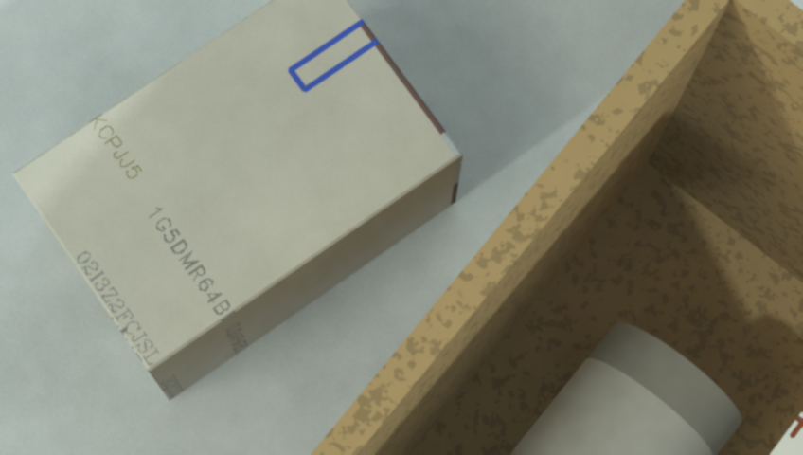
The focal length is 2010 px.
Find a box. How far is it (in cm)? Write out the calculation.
Position in the image: (244, 184)
Endpoints: (91, 286), (401, 72)
Apparent size = sqrt((401 - 91)^2 + (286 - 72)^2) = 377 px
True size ≈ 11.6 cm
Depth = focal length * true size / apparent size = 2010 * 11.6 / 377 = 61.8 cm
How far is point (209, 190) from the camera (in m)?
0.62
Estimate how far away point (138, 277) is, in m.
0.61
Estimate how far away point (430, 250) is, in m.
0.68
